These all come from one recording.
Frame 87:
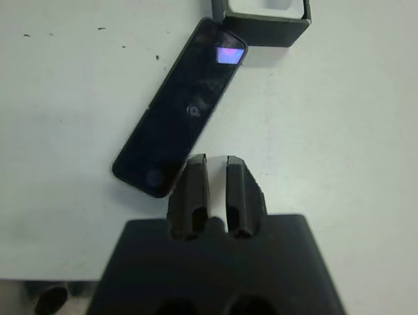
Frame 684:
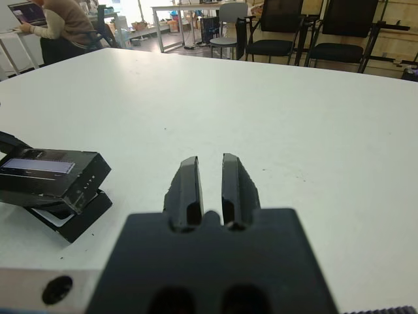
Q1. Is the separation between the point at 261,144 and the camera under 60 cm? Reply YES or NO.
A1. YES

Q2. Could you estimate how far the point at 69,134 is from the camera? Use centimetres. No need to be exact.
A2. 32 cm

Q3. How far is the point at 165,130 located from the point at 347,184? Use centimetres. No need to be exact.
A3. 26 cm

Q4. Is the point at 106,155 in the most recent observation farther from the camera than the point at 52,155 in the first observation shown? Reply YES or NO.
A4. YES

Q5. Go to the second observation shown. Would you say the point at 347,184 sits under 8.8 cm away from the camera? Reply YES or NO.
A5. NO

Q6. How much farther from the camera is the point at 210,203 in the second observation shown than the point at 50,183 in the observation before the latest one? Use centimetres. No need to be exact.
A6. 10 cm

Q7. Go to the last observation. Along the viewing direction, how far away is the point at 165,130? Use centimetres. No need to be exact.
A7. 31 cm

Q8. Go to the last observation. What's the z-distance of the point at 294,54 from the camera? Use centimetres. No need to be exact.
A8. 210 cm

